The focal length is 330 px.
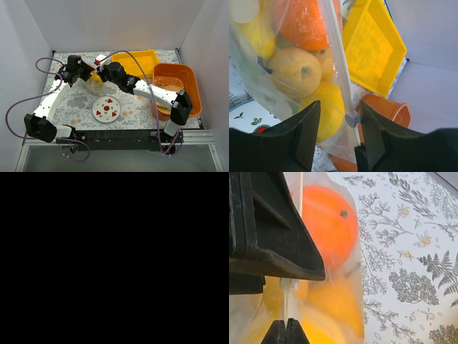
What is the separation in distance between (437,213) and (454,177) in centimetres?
9.1

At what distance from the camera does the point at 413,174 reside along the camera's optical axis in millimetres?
588

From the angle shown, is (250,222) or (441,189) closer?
(250,222)

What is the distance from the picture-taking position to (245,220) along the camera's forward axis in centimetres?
10.5

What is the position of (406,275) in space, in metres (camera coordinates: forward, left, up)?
(0.484, -0.087, -0.026)

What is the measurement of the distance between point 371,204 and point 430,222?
0.313 feet

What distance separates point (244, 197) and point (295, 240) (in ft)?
0.172

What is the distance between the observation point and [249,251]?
105 mm

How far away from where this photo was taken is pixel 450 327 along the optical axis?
45.9 cm

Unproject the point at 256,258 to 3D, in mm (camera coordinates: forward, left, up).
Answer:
(110, 30, 0)

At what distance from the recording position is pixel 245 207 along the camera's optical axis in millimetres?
107

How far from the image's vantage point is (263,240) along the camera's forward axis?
13.6cm

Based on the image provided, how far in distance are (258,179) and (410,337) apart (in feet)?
1.149

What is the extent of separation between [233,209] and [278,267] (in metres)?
0.036

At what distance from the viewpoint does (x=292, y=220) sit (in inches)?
6.21

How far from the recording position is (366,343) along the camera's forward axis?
420 mm

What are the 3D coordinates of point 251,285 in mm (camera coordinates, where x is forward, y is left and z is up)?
(191, 55, -17)

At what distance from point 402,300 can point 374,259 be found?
7.2 centimetres

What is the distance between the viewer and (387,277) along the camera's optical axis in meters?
0.476
